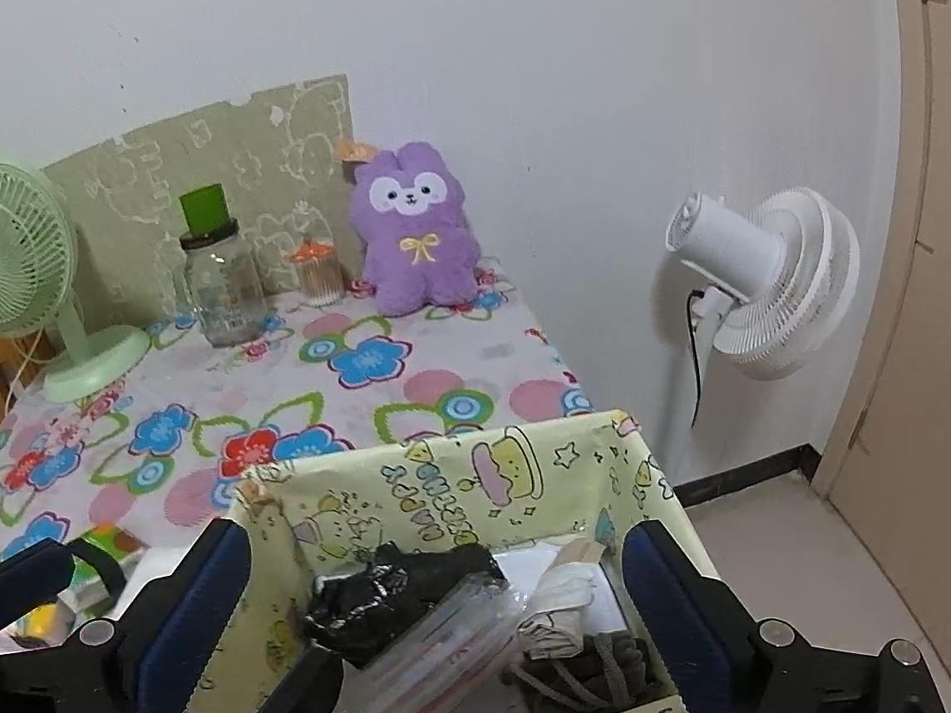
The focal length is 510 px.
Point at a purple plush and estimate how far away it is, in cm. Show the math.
Position in the image: (419, 233)
Opposite edges: (364, 243), (467, 218)
Size in the image = √((467 - 364)² + (243 - 218)²) = 106 px
Actual size ≈ 12.3 cm
Depth = focal length · actual size / size in the image = 510 · 12.3 / 106 = 59.2 cm
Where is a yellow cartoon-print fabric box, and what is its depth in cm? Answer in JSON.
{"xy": [481, 474], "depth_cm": 24.7}
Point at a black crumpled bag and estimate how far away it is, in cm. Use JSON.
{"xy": [398, 591], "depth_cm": 23.4}
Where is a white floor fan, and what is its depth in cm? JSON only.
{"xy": [764, 283], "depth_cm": 56.7}
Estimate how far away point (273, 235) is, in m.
0.650
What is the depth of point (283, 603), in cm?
23.1
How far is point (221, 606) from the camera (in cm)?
9.3
